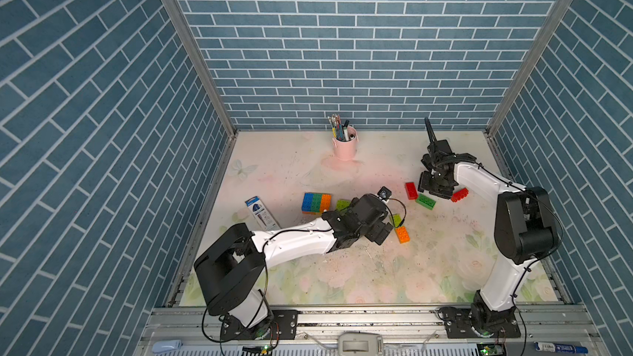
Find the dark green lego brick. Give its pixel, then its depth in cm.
(317, 198), 96.9 cm
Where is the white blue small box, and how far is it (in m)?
(261, 214), 0.953 m
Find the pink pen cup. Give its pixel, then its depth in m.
(346, 150), 1.077 m
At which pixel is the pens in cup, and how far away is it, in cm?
(339, 131), 103.6 cm
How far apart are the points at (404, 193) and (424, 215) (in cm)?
11.3
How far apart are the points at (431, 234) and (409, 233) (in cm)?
7.7
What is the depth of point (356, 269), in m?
0.852
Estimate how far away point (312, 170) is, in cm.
109.8
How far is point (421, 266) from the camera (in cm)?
86.2
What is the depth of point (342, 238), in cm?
60.1
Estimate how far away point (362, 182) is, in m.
1.066
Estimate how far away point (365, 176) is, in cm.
107.8
